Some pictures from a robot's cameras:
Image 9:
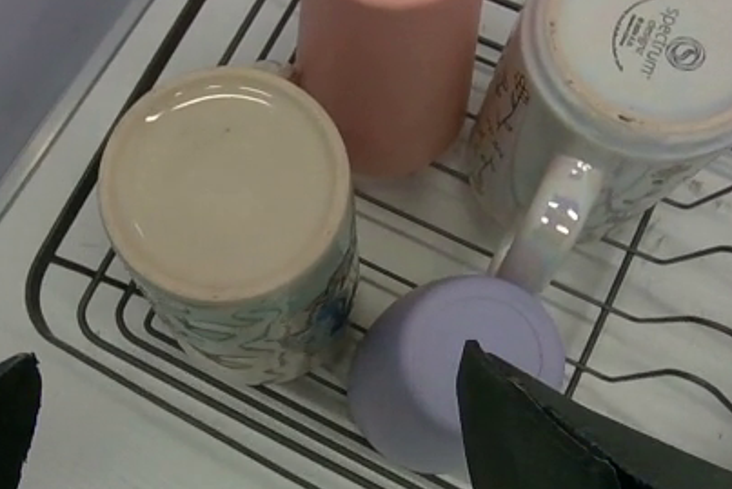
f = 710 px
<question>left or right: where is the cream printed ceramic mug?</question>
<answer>Right</answer>
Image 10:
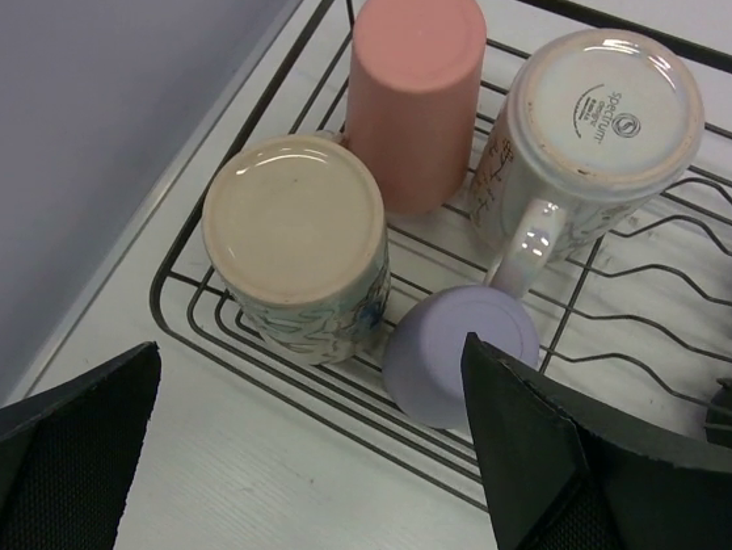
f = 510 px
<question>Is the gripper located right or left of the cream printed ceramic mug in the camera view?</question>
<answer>Left</answer>
